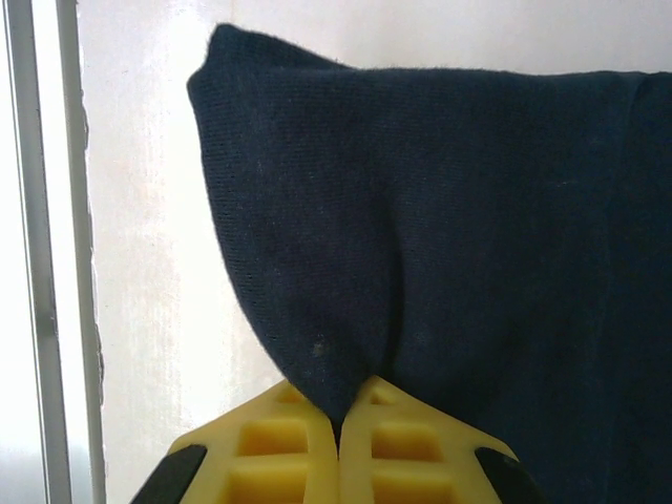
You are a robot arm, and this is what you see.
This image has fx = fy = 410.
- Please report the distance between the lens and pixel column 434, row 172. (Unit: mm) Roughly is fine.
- 94 millimetres
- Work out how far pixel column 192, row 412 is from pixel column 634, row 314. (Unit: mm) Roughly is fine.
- 155 millimetres
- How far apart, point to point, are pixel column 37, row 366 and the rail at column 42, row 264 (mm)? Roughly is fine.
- 39 millimetres
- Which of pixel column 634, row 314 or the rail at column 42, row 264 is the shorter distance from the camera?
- pixel column 634, row 314
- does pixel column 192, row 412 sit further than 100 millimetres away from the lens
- yes
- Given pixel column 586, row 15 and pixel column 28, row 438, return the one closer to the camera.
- pixel column 586, row 15
